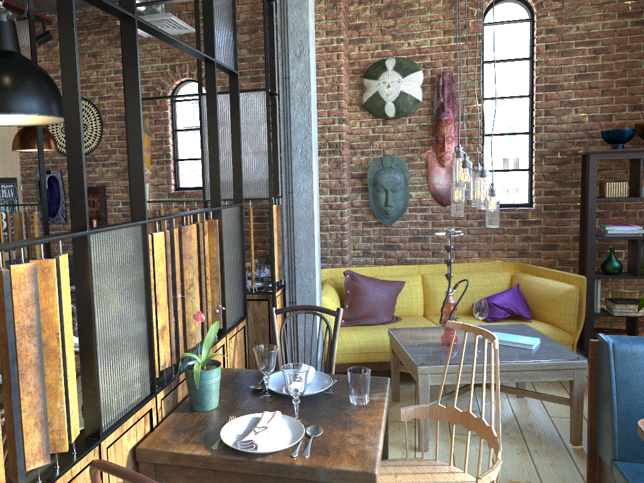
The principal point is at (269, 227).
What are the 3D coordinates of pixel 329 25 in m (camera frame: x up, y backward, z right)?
(1.67, -4.60, 0.50)

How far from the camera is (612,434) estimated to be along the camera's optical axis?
88.8 inches

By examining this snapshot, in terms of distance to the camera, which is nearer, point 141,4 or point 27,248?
point 141,4

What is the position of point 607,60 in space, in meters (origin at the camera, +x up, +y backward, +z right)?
(1.33, -4.42, 2.70)

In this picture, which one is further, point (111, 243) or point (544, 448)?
point (544, 448)

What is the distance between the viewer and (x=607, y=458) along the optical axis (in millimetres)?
2317

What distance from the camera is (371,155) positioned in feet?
16.3

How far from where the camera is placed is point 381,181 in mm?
4855

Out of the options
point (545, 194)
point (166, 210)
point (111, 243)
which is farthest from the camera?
point (166, 210)

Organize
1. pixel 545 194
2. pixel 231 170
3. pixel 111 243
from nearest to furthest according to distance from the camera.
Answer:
pixel 111 243, pixel 231 170, pixel 545 194

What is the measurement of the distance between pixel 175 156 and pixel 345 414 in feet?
13.3

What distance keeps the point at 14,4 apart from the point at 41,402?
192 inches

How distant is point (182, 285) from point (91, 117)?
3917mm

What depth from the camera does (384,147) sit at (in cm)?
493

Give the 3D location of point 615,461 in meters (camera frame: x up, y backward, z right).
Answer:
(-0.95, -2.24, 1.40)

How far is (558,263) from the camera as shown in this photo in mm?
4659

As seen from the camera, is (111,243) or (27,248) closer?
(111,243)

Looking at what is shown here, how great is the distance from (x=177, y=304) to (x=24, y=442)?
33.7 inches

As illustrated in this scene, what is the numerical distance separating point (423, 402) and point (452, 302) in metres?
0.62

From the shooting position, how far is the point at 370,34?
16.0 feet

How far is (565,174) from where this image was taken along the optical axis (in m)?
4.57

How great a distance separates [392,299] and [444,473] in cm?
234

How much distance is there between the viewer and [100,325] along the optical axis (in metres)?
1.61
